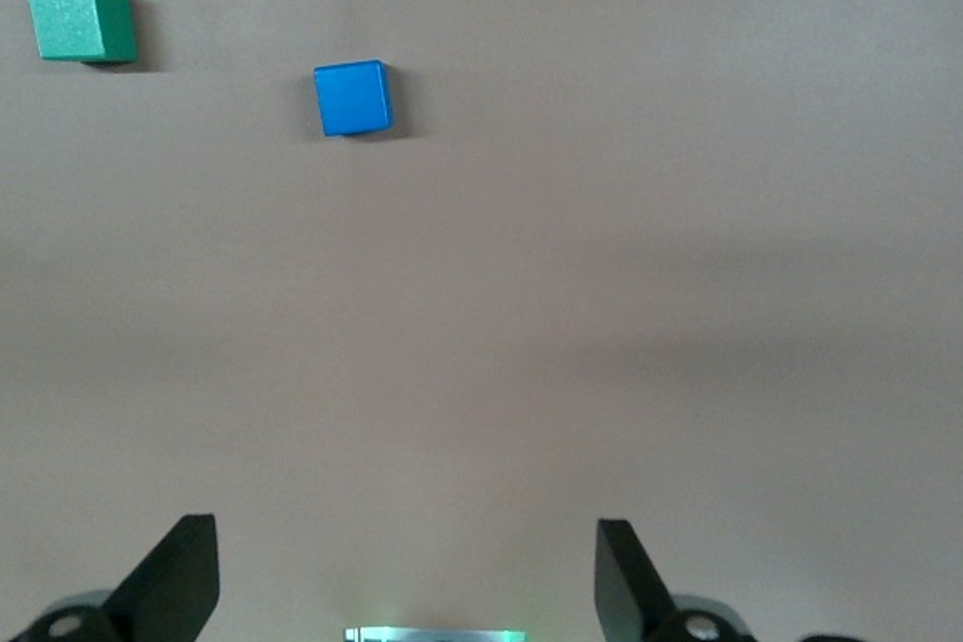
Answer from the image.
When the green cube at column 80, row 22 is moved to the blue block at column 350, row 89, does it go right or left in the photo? Right.
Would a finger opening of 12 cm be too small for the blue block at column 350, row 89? No.
